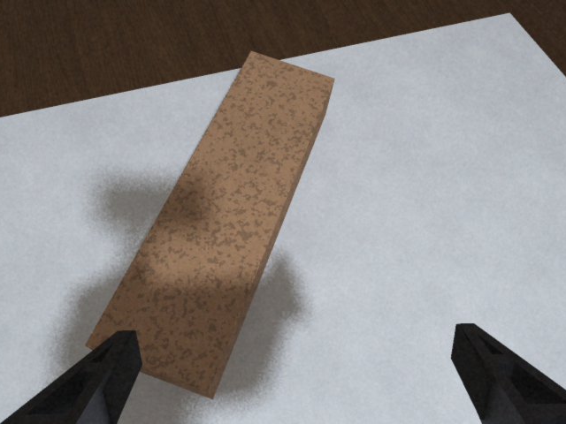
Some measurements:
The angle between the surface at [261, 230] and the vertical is 90°.
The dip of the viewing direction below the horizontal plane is 62°.
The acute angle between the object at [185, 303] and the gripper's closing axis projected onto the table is 70°.
